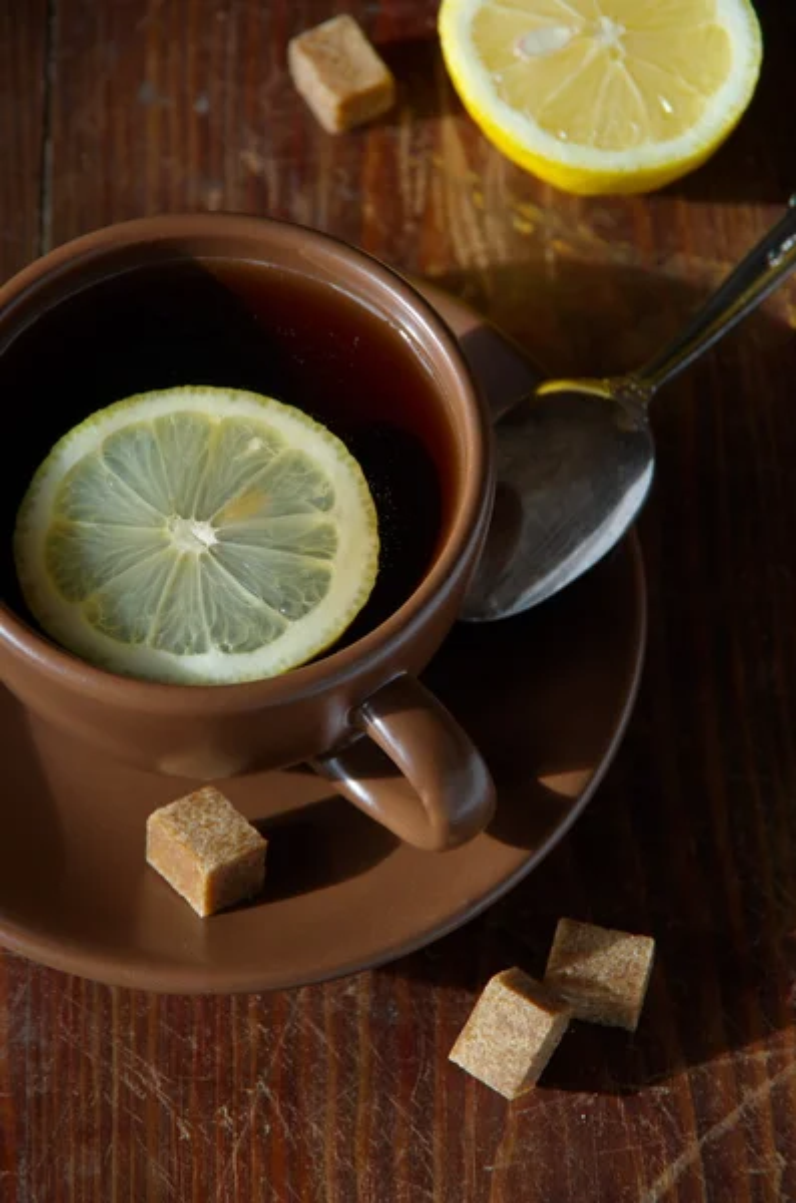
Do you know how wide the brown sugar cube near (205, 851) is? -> About 1.5 cm
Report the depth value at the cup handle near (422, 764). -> About 36.9 cm
